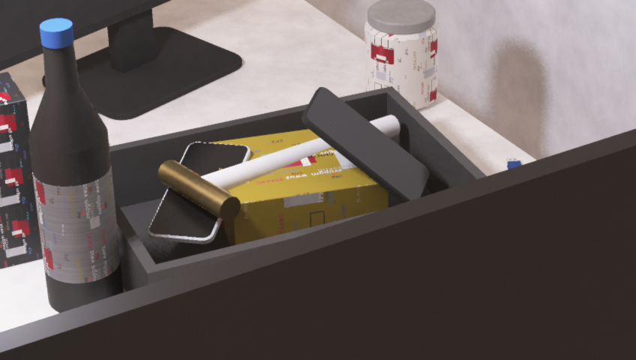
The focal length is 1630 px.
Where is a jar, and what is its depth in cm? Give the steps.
Pixel: (403, 49)
Endpoints: (364, 55), (437, 55)
Size in the image = 437 - 364 = 73 px
True size ≈ 8.8 cm
Depth = focal length * true size / size in the image = 1630 * 8.8 / 73 = 196.5 cm
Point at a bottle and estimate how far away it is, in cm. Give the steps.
Pixel: (73, 182)
Endpoints: (32, 168), (110, 159)
Size in the image = sqrt((110 - 32)^2 + (168 - 159)^2) = 79 px
True size ≈ 7.4 cm
Depth = focal length * true size / size in the image = 1630 * 7.4 / 79 = 152.7 cm
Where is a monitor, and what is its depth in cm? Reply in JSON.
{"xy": [130, 57], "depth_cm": 207.9}
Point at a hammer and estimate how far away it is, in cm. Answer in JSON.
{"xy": [235, 175], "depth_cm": 169.6}
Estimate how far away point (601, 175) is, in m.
1.166
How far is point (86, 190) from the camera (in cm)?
155.8
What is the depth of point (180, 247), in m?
1.729
